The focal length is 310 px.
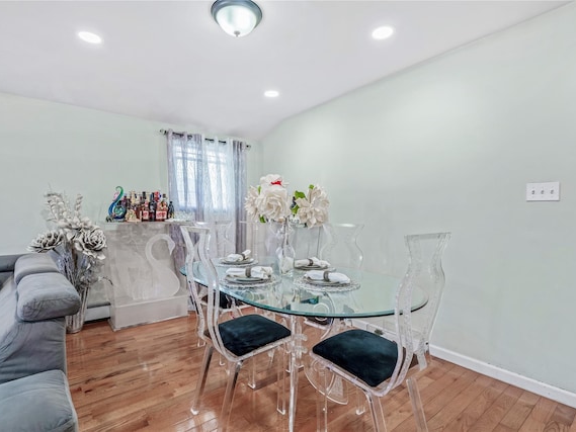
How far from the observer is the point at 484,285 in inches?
84.9

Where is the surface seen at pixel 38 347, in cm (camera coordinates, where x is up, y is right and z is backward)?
(-54, -102, -124)

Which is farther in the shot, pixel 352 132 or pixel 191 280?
pixel 352 132

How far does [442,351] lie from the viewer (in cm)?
236

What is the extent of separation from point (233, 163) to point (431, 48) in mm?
2467

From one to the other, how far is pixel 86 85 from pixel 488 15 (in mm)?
3144

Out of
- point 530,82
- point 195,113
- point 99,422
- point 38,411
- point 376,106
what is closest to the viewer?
point 38,411

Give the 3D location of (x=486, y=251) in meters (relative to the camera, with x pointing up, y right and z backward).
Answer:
(-0.24, 1.37, -2.15)

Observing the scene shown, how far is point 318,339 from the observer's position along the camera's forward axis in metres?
2.59

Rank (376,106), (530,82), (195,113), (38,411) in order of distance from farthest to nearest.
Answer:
(195,113) → (376,106) → (530,82) → (38,411)

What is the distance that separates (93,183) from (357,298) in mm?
2904

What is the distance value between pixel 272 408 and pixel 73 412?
1.07 m

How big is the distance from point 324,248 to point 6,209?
2817 millimetres

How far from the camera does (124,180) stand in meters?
3.28

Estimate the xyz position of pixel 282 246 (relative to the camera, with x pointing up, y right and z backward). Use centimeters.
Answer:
(-20, -3, -200)

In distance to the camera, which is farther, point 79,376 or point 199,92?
point 199,92

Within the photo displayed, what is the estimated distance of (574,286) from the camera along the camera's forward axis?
5.93ft

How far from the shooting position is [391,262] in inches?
105

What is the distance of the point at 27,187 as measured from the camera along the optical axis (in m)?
2.78

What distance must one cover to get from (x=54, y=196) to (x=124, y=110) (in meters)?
1.09

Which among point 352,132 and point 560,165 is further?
point 352,132

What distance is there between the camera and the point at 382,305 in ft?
4.63

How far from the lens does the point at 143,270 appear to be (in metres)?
3.31
